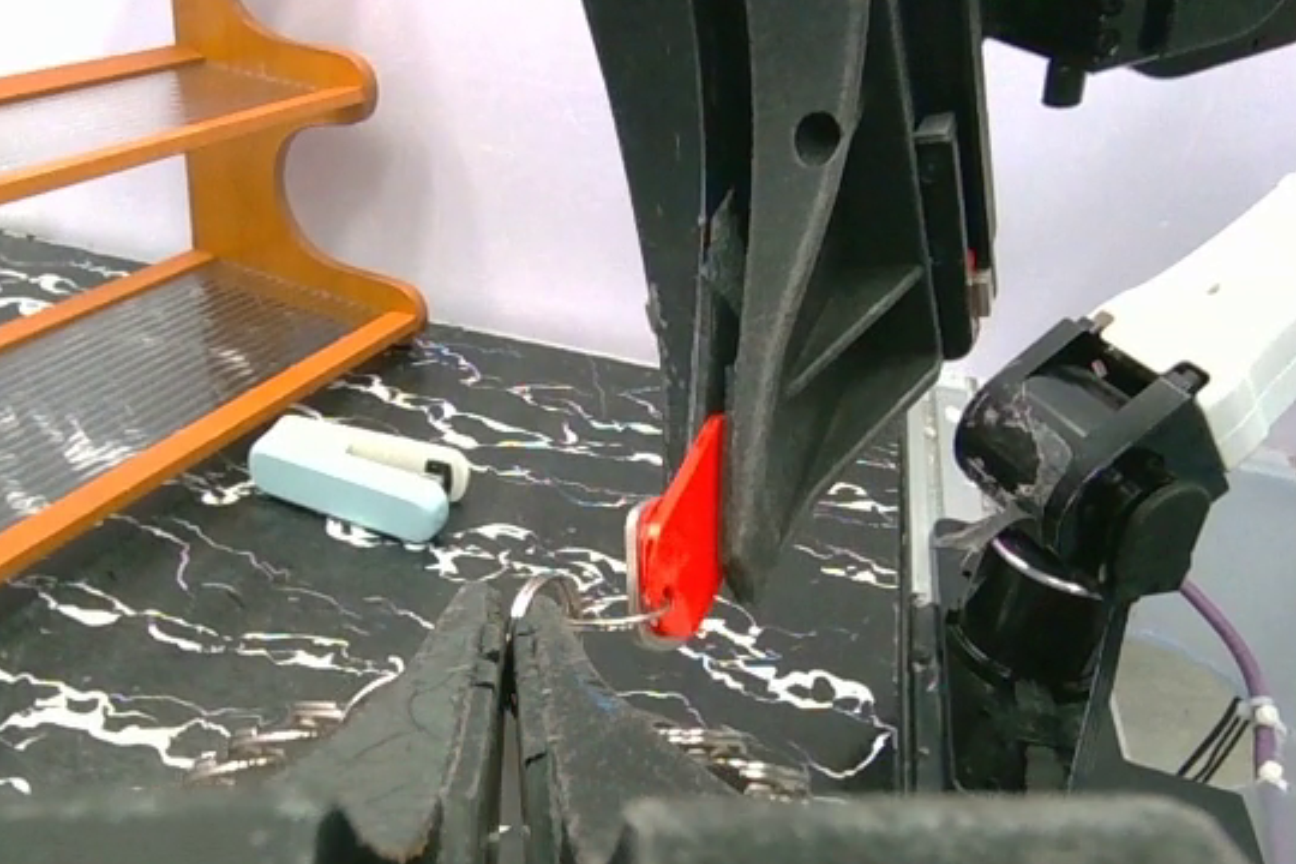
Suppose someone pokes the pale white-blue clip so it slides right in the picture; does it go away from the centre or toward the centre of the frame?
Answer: toward the centre
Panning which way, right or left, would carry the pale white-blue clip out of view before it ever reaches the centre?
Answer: right
